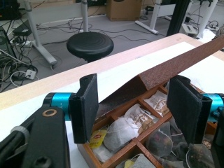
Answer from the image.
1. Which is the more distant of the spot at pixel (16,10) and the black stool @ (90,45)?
The spot at pixel (16,10).
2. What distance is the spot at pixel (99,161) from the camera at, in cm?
20.1 centimeters.
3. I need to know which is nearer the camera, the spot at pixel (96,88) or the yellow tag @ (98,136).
The spot at pixel (96,88).
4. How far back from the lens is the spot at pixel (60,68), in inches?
61.3 inches.
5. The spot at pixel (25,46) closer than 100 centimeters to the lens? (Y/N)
N.
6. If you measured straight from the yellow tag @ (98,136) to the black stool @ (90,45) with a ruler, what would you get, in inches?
33.3 inches.
